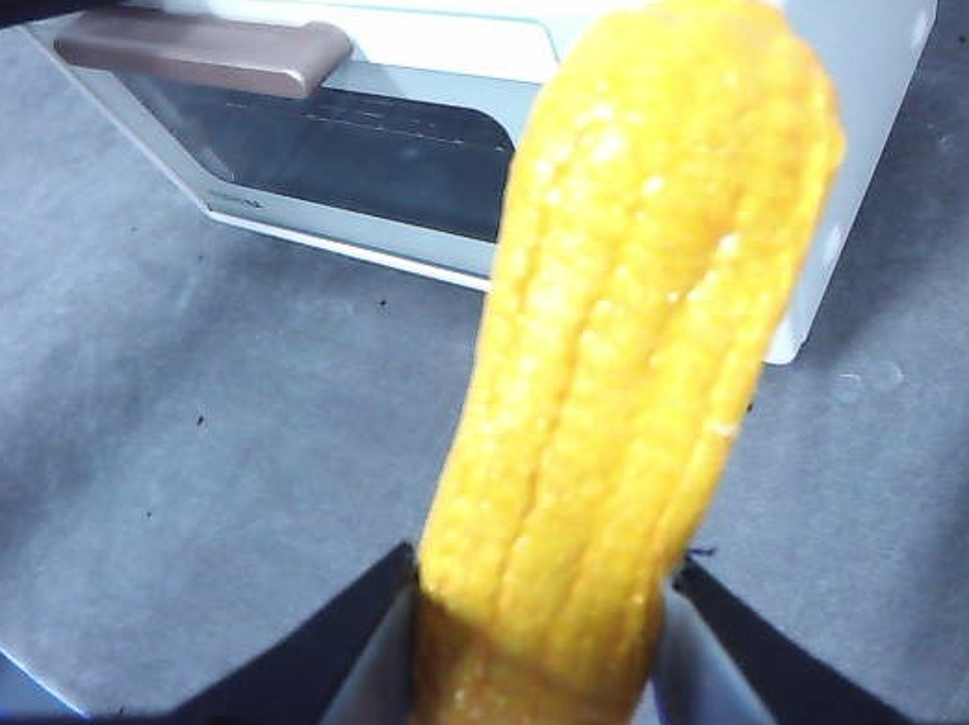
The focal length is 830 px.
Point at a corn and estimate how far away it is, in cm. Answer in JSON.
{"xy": [682, 145], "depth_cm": 9.5}
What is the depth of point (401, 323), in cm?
47.3
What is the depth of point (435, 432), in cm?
43.2
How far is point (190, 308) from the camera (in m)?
0.530
